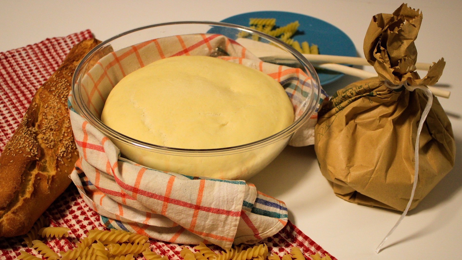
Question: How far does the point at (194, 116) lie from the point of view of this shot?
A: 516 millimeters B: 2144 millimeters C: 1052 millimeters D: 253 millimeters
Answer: A

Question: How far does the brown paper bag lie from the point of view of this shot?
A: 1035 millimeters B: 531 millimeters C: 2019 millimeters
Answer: B

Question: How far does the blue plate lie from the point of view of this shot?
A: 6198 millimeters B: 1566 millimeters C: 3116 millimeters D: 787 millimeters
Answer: D

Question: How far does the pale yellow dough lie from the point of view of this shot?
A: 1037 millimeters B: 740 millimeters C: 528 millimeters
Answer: C

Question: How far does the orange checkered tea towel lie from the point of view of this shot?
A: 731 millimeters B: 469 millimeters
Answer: B

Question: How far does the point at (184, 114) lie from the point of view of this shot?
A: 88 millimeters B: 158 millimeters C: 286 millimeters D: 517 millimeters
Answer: D

